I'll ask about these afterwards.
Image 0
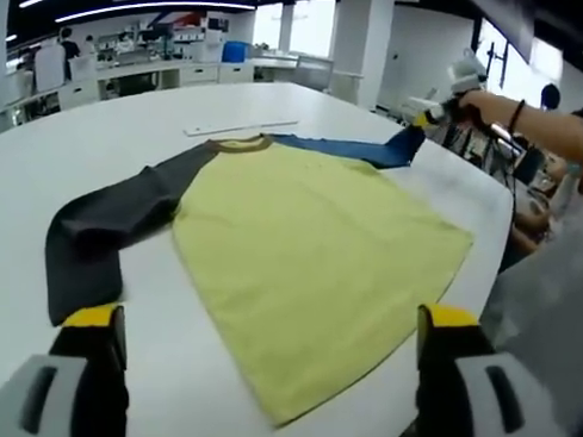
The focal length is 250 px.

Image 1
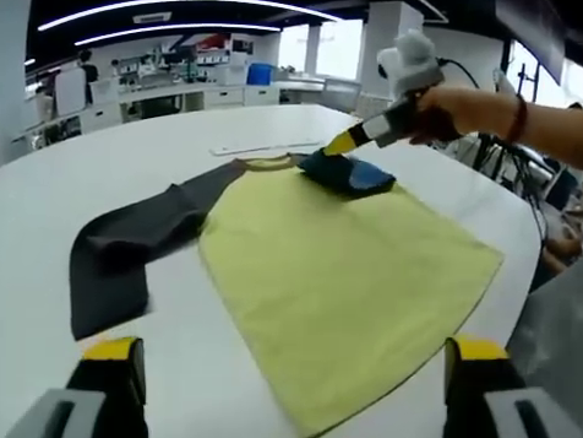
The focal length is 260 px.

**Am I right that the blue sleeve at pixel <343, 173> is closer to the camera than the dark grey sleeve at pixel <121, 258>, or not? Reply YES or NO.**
NO

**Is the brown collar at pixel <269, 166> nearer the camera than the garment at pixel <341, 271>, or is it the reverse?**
the garment

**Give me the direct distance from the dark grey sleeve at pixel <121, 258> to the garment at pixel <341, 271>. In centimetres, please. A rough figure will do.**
around 24 cm

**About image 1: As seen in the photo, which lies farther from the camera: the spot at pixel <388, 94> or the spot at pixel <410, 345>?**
the spot at pixel <388, 94>

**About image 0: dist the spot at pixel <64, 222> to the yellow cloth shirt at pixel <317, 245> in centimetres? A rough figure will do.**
around 32 cm

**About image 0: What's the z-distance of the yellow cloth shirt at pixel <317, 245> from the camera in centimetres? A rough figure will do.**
around 28 cm

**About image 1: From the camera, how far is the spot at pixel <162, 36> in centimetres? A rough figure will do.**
around 442 cm

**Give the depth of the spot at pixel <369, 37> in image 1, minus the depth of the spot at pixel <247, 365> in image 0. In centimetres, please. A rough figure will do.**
359 cm

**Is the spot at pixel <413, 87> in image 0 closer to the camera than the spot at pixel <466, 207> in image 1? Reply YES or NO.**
NO

